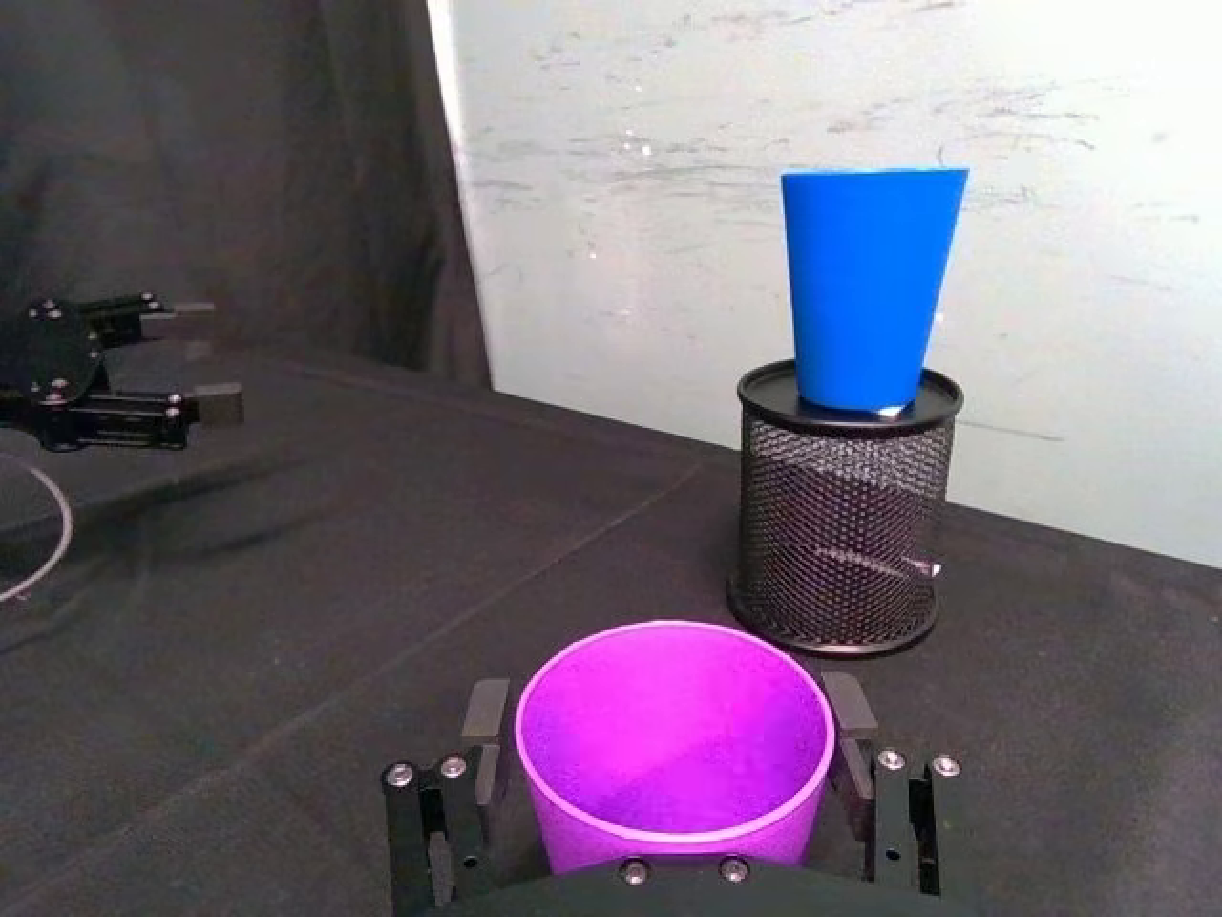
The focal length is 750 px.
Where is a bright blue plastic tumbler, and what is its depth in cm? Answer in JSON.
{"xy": [871, 289], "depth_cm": 25.2}
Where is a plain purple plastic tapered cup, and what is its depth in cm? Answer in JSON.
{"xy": [673, 774], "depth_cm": 17.1}
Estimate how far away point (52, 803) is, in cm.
24.0
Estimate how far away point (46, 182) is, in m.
0.68
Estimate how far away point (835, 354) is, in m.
0.27
